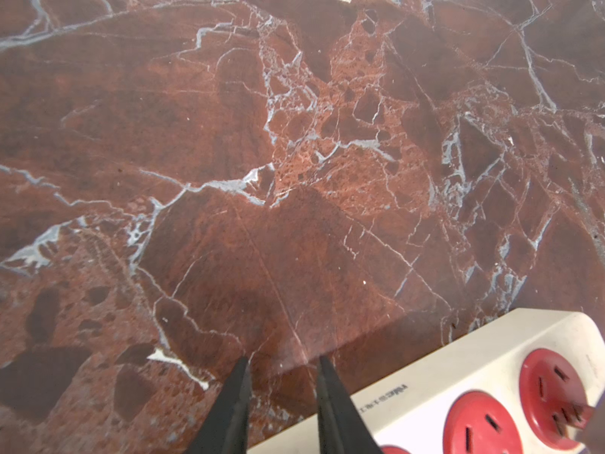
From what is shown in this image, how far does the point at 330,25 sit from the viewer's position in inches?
6.87

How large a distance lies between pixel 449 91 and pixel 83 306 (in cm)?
25.2

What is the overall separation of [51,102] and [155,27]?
0.065 meters

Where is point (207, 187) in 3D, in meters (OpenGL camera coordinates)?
(-0.047, 0.018, -0.122)

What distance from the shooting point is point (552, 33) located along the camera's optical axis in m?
0.266

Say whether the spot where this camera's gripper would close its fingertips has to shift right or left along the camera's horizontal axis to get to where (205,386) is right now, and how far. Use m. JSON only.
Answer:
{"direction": "left", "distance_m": 0.032}

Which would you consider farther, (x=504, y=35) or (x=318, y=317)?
(x=504, y=35)

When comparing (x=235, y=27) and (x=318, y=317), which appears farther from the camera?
(x=235, y=27)

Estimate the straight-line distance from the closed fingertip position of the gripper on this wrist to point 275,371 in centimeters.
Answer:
2.1

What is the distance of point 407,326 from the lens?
140 mm

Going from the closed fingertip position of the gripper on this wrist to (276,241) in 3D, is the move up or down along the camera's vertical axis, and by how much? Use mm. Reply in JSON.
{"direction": "up", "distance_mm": 43}

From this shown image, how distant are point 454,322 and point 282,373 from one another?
0.332 feet

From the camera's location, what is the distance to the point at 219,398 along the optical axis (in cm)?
7.2

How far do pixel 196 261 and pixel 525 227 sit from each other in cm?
21.5

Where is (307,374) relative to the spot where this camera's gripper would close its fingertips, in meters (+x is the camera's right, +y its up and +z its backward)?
(0.010, -0.013, -0.022)

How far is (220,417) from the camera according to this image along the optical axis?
0.065m

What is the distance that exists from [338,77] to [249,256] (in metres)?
0.123

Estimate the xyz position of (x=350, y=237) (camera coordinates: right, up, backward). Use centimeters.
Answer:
(2.6, -0.6, -14.1)

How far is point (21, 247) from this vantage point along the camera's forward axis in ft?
0.302

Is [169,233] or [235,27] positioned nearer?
[169,233]

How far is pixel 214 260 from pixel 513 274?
0.185 metres

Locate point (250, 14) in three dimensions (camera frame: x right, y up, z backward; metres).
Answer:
(-0.033, 0.123, -0.155)

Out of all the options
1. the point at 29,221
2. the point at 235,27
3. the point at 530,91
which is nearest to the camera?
the point at 29,221

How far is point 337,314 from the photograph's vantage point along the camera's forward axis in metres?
0.129

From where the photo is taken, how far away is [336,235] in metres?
0.139

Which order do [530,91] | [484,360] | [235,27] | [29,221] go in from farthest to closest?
[530,91]
[235,27]
[484,360]
[29,221]

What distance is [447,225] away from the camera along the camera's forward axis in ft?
0.543
